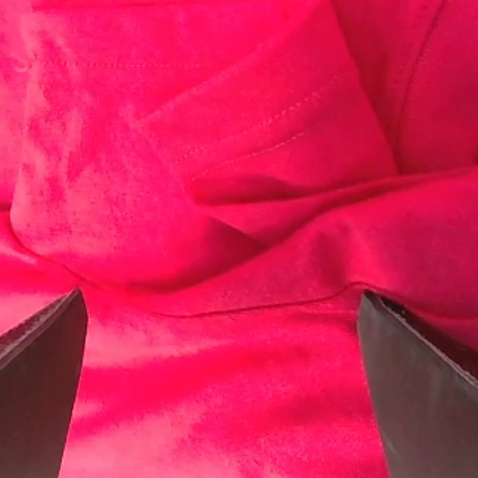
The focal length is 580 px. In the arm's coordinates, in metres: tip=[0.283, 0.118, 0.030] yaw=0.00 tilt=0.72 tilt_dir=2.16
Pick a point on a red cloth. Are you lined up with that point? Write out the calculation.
Red cloth: pixel (223, 105)
Going straight down, the gripper lands at: (229, 301)
Gap right in the picture ≈ -0.003 m
Gap up in the picture ≈ 0.051 m
Picture right, in the arm's axes = (cos(yaw), sin(yaw)) = (cos(0.00), sin(0.00)) = (1.000, 0.000)
Picture up, in the arm's axes = (-sin(yaw), cos(yaw)) = (0.000, 1.000)
Move = gap right · picture right + gap up · picture up = -0.003 · (1.000, 0.000) + 0.051 · (0.000, 1.000) = (-0.003, 0.051) m
New position = tip + move = (0.283, 0.118) + (-0.003, 0.051) = (0.280, 0.169) m
Distance to move = √((-0.003)² + 0.051²) = 0.051 m
Lined up (within 0.02 m)? 0.051 ≥ 0.02, so no
